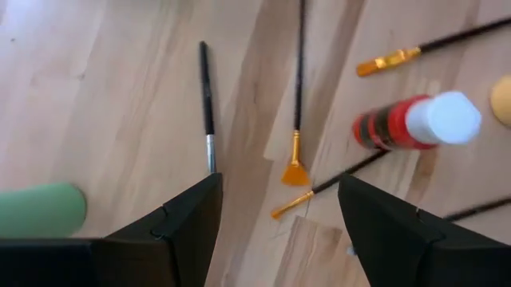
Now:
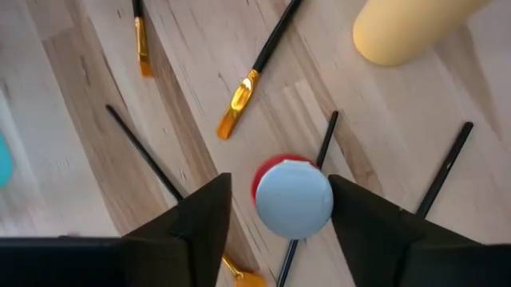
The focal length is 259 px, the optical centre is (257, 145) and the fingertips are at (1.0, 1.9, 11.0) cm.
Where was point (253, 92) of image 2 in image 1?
[399, 65]
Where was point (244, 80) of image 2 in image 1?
[405, 50]
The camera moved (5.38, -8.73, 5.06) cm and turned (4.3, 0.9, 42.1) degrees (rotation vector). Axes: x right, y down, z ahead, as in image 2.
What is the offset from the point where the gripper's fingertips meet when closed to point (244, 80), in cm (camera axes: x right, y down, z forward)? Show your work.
Match in image 1: (405, 50)
Lens distortion: small
Without the rotation = (405, 50) rotated by (-4.3, -0.9, -42.1) degrees = (304, 1)
Parallax in y = 1 - 80 = -79 px
Pixels from centre = 1 - 145 = -144 px
Depth = (focal length * move down - pixels from centre * move ahead) / parallax = (259 * (-8.73) - (-144) * 5.06) / (-79) = (-2261.07 - (-728.64)) / (-79) = -1532.43 / (-79) = 19.4 cm
Right of the camera = (x - centre x) * depth / focal length = (244 - 257) * 19.4 / 259 = -1.0 cm
Down from the camera = (y - centre y) * depth / focal length = (80 - 145) * 19.4 / 259 = -4.9 cm
From the fingertips = (right, down, depth) - fingertips = (-1.0, -4.9, 19.4) - (1.0, 1.9, 11.0) = (-2.0, -6.8, 8.4) cm
If I closed now, would that point be between the fingertips? no
